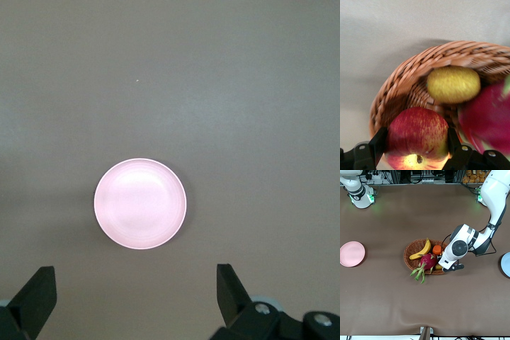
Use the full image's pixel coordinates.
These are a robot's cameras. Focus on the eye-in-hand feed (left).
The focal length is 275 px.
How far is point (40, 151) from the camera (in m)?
0.600
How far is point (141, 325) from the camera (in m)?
0.627
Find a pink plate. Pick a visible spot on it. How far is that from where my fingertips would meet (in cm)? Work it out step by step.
Where the fingertips would meet: at (136, 271), depth ≈ 16.4 cm
Pink plate: at (139, 202), depth ≈ 59.8 cm
Ahead = object depth − fingertip depth = 59.8 − 16.4 = 43.4 cm
Right of the fingertips ≈ -2.2 cm
Down from the fingertips ≈ 0.9 cm
Straight-line distance = √(ahead² + right² + down²) = √(43.4² + (-2.2)² + 0.9²) = 43.5 cm
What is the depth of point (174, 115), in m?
0.584
